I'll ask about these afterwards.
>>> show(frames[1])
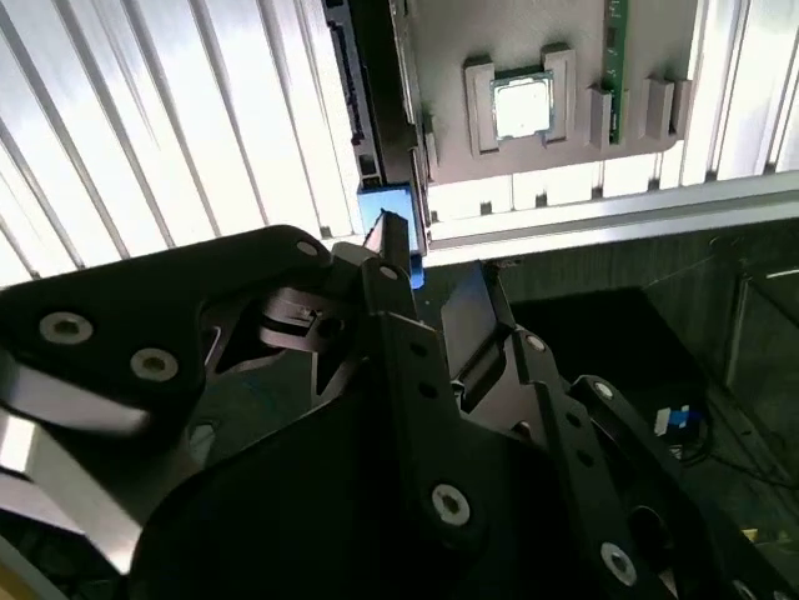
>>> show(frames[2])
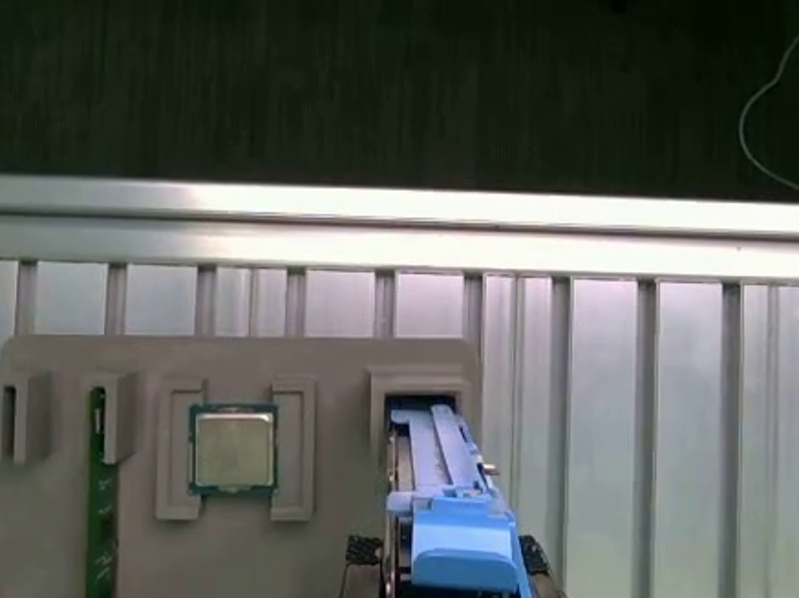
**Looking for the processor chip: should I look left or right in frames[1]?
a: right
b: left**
a: right

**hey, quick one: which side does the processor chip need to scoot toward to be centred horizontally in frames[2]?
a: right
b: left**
a: right

